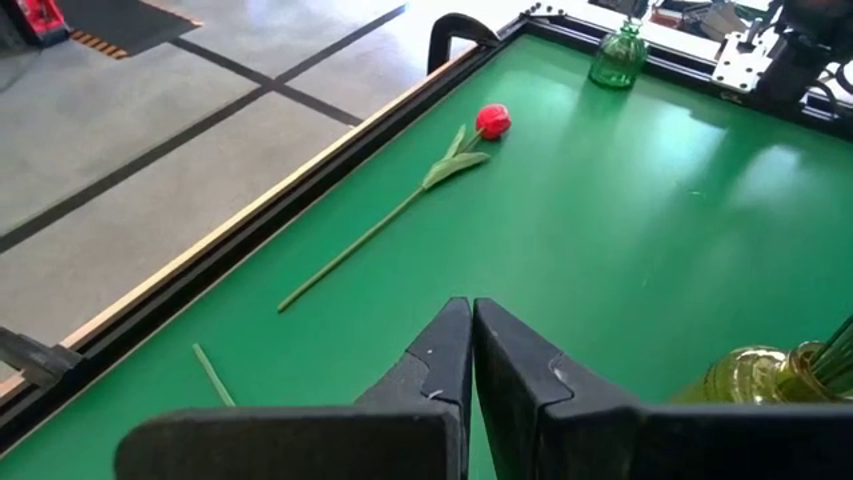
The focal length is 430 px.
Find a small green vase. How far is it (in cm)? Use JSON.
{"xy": [620, 58], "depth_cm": 57.3}
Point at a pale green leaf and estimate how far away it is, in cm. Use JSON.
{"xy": [448, 166], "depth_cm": 44.5}
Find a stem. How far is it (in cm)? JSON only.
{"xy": [360, 242], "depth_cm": 39.1}
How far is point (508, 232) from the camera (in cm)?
41.1
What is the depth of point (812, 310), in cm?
37.5
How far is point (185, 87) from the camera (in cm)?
200.9
